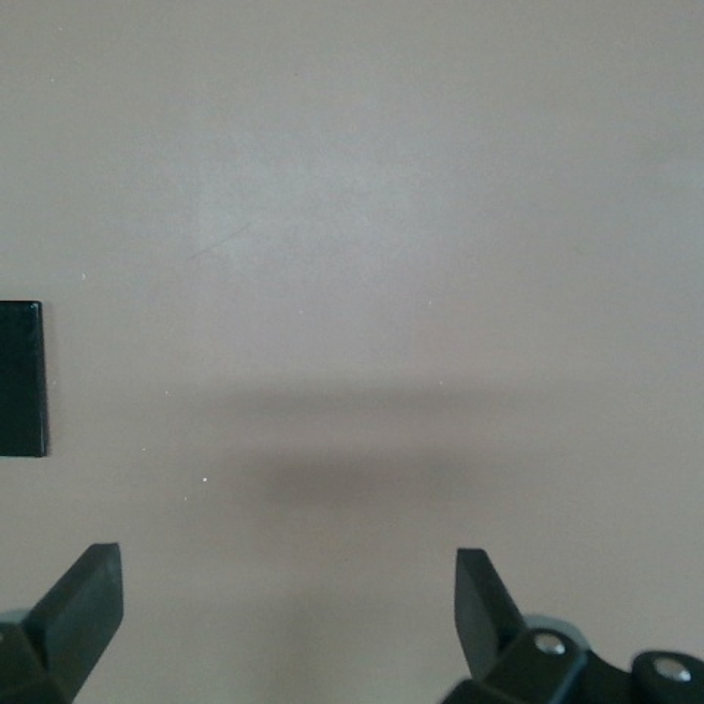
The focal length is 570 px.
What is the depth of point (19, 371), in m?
0.558
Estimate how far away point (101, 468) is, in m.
0.578
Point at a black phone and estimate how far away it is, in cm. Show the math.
Pixel: (3, 329)
Endpoints: (2, 301), (11, 454)
Size in the image = √((11 - 2)² + (454 - 301)²) = 153 px
Physical size ≈ 15.5 cm
Distance from the camera = focal length · physical size / size in the image = 570 · 15.5 / 153 = 57.7 cm
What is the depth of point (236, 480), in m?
0.579
